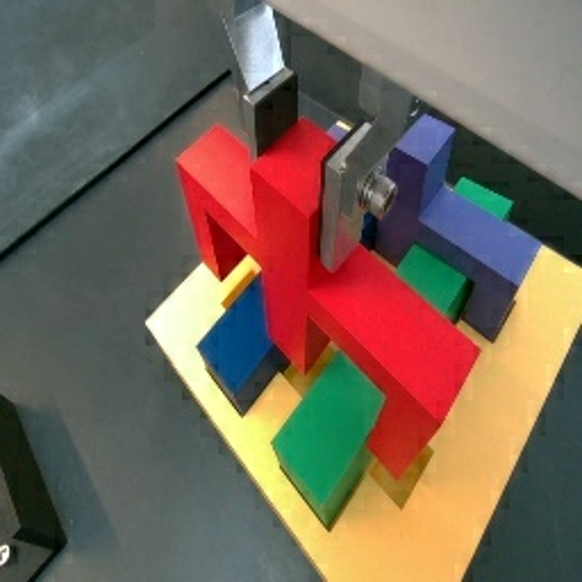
3D distance between the blue block at [237, 342] and the green block at [335, 428]: 3.0 in
3D distance between the surface at [37, 273] and the surface at [176, 137]: 7.9 in
3D distance between the surface at [330, 64] and the surface at [544, 278]: 11.1 in
3D distance between the surface at [517, 508] and the surface at [351, 492]: 4.9 in
the blue block at [237, 342] camera distance: 8.7 in
distance from camera to the green block at [335, 428]: 6.8 in
the surface at [176, 137] distance from viewpoint: 17.9 in
camera-to-surface at [351, 492] distance: 7.9 in
